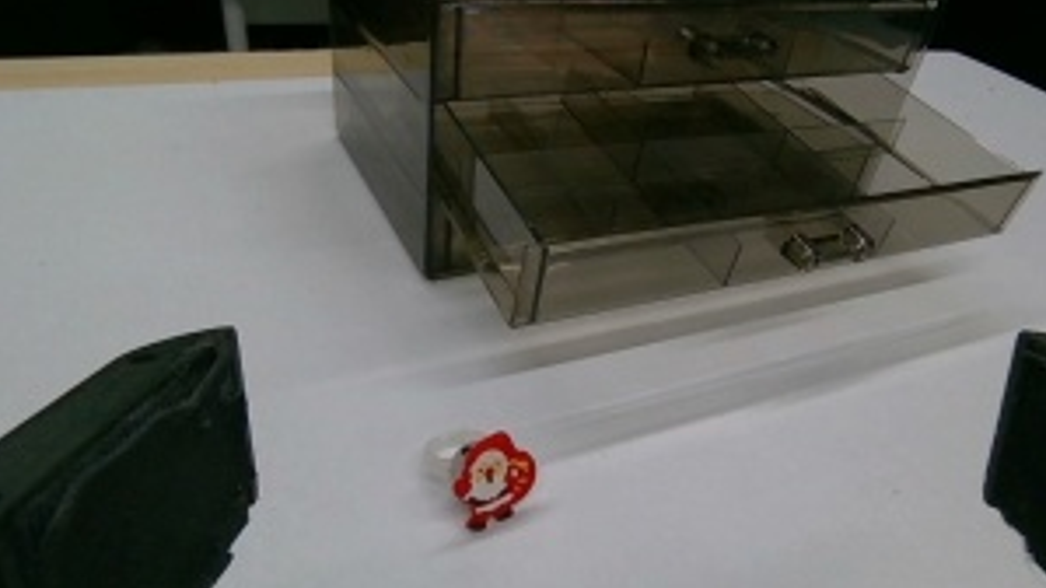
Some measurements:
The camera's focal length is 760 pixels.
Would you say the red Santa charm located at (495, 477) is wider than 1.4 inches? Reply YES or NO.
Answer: NO
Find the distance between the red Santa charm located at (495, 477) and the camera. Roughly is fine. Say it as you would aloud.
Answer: eight inches
